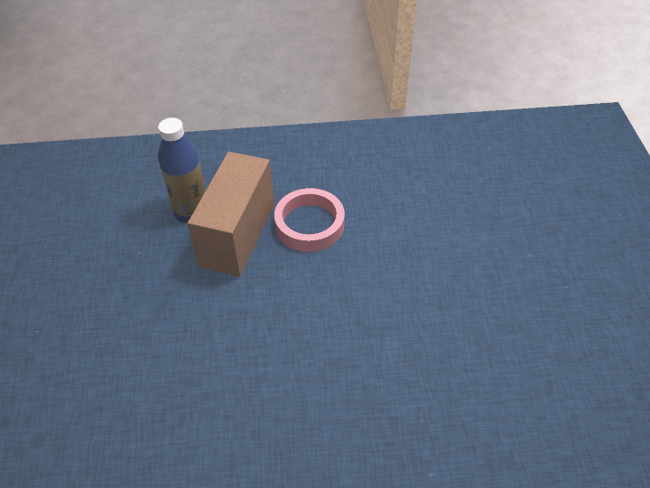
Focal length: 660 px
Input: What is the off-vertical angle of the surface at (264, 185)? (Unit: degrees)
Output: roughly 0 deg
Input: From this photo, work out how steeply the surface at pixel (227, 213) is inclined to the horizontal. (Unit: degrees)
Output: roughly 0 deg
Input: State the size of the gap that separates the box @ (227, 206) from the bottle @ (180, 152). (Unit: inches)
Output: roughly 1 inch
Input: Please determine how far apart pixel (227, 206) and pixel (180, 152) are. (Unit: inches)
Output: roughly 4 inches
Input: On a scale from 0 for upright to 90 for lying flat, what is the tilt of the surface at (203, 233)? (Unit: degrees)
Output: roughly 0 deg
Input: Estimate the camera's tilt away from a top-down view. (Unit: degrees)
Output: roughly 39 deg
